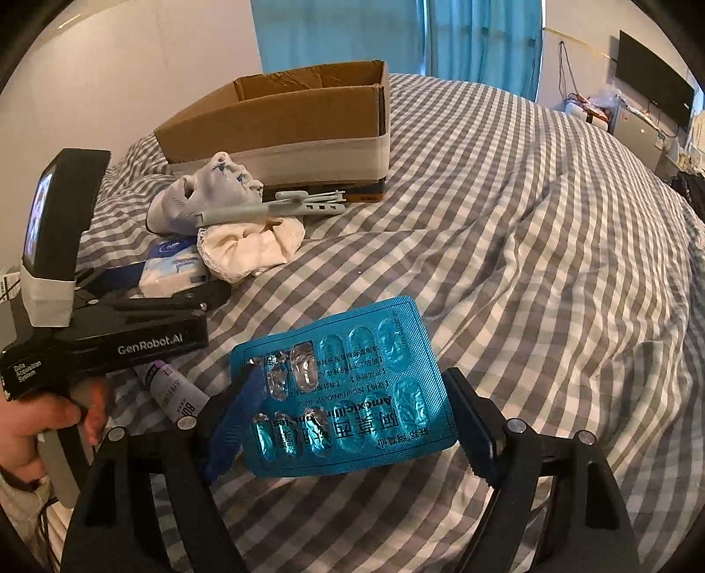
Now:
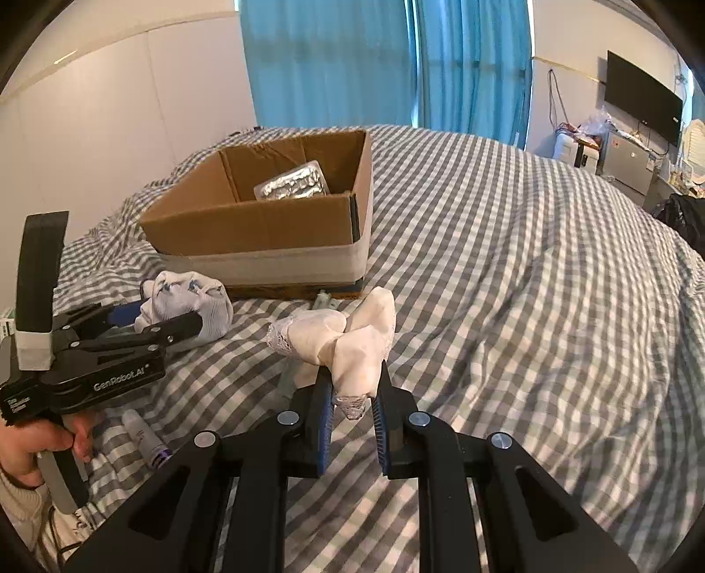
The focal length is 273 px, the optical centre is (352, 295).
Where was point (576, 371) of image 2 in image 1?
[604, 274]
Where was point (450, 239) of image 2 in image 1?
[468, 159]
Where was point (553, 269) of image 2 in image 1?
[570, 188]
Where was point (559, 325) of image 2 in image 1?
[582, 234]
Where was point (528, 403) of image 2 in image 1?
[564, 297]
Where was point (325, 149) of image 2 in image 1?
[343, 76]
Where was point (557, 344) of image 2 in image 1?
[583, 250]
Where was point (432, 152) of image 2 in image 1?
[444, 94]
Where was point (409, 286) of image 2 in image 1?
[431, 191]
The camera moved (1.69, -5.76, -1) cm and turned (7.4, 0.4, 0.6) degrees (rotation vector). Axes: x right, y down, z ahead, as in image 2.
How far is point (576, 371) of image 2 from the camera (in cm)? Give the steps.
Match in image 1: (604, 274)
Lens distortion: too large to triangulate
Depth: about 14.9 cm
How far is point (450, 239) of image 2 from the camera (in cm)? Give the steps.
Match in image 1: (468, 159)
Lens distortion: too large to triangulate
Depth: about 29.2 cm
